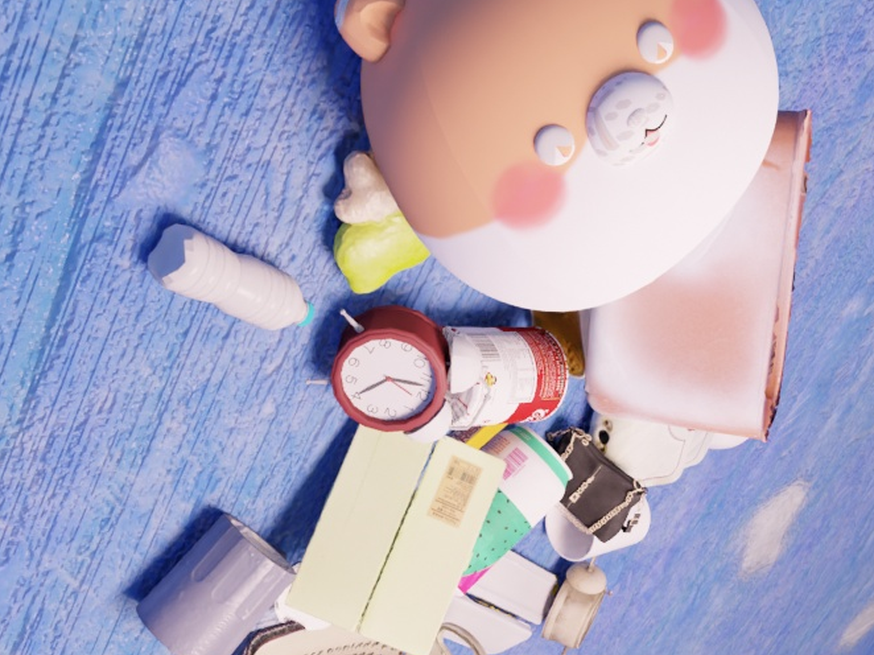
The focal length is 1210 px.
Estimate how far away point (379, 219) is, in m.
0.87
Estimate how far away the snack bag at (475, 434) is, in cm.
113.4
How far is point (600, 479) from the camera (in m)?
1.20
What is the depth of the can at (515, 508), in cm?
115.8
